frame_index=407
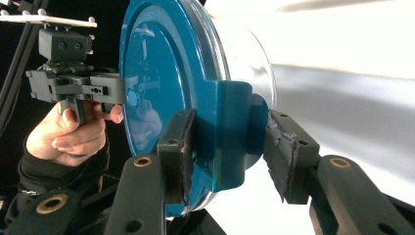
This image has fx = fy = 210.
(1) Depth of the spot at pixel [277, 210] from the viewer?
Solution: 10.0 in
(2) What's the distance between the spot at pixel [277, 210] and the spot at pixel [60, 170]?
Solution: 11.7 in
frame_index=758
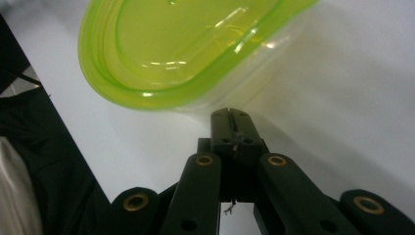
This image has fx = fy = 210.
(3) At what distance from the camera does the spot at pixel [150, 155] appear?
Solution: 5.5 in
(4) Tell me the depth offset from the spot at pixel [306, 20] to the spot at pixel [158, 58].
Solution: 2.0 in
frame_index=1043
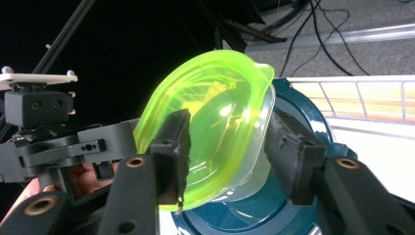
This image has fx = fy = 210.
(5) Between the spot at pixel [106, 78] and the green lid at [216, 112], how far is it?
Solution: 44.2 in
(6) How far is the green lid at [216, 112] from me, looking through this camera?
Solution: 5.3 in
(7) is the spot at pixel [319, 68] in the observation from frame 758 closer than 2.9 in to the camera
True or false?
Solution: false
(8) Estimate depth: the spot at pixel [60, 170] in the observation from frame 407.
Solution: 11.7 in
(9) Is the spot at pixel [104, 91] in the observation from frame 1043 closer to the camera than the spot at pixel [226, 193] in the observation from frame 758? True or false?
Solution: false
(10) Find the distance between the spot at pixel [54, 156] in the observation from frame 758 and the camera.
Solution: 9.6 in
